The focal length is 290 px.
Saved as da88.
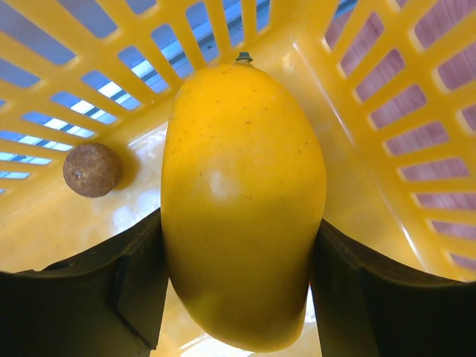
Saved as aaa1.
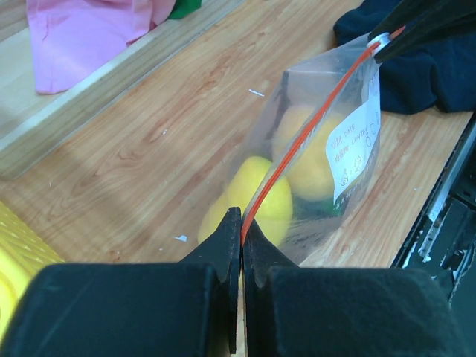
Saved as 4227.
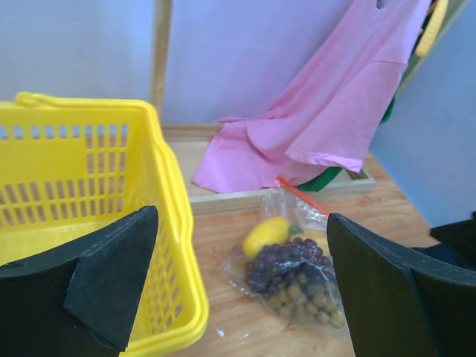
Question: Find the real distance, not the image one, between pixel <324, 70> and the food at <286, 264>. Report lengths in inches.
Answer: 17.2 in

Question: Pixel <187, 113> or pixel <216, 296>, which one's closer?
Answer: Pixel <216, 296>

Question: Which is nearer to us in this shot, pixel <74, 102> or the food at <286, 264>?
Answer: Pixel <74, 102>

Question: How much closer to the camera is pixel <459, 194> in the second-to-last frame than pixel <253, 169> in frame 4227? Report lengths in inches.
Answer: 11.9 in

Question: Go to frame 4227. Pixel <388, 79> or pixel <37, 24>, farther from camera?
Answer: Pixel <37, 24>

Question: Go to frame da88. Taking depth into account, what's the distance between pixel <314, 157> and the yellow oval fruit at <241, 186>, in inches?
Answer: 1.2 in

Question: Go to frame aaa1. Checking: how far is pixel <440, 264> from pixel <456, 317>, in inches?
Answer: 2.4 in

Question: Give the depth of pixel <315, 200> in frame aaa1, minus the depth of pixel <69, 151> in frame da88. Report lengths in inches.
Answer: 3.0 in

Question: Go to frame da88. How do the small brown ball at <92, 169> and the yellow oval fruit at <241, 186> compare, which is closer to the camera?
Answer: The yellow oval fruit

